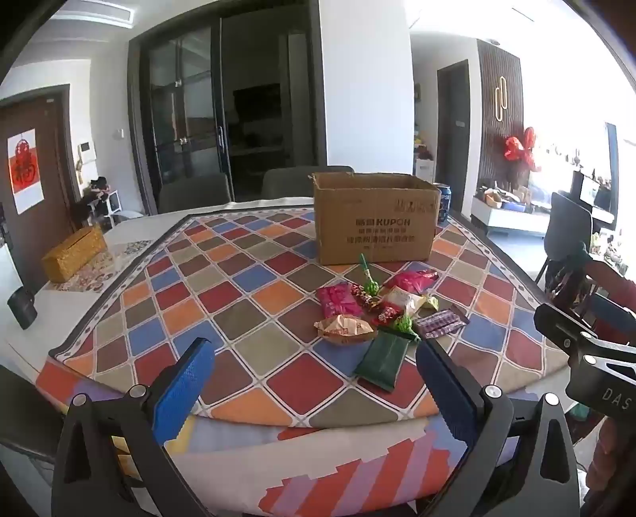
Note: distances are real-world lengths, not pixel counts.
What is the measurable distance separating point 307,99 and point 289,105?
6.93 inches

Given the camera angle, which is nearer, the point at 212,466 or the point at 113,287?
the point at 212,466

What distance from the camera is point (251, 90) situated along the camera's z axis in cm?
188.2

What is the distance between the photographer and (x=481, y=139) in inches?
74.20

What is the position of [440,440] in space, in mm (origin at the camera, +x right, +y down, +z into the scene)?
(126, 171, 178)

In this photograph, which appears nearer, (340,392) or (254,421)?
(254,421)

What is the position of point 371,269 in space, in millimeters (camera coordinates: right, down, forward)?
(107, -3, 454)

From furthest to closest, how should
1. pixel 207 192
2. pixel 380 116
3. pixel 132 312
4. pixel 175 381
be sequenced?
pixel 380 116, pixel 207 192, pixel 132 312, pixel 175 381

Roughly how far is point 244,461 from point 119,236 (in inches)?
38.03

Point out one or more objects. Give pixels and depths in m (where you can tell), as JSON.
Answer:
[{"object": "orange packet", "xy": [343, 327], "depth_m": 0.276}, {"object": "checked tablecloth", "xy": [254, 286], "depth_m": 0.425}, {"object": "yellow woven box", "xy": [73, 252]}, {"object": "purple bar", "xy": [441, 323], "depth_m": 0.309}, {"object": "open cardboard box", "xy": [373, 219], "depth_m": 0.415}, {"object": "dark green packet", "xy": [383, 360], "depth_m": 0.267}]

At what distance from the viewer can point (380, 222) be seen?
0.418 m

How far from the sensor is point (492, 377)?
22.2 cm

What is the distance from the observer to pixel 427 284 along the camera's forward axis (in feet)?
1.187

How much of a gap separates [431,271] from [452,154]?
11.061ft

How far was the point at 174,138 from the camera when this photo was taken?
150.6 cm

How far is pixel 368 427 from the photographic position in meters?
0.205

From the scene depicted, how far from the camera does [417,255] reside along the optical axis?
1.509 ft

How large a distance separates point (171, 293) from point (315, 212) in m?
0.316
